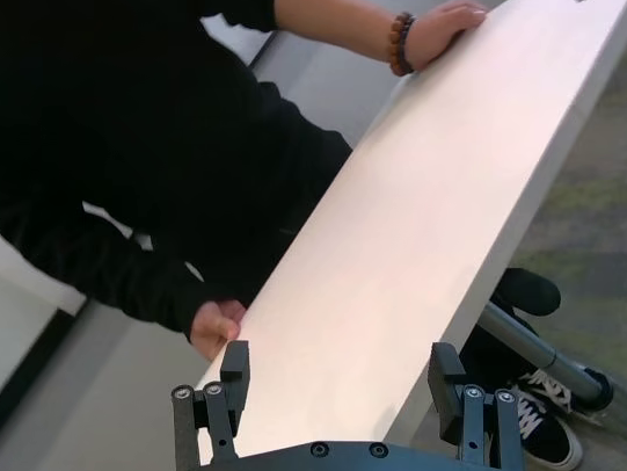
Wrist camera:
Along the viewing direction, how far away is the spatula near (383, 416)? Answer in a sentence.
I can't spot any spatula.
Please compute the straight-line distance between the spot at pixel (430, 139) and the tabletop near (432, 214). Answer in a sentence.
A straight line from the spot at pixel (430, 139) to the tabletop near (432, 214) would be 12.7 cm long.
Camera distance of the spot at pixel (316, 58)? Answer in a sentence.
The spot at pixel (316, 58) appears at a camera distance of 140.0 cm.
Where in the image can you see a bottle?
I can't find the bottle in this picture.
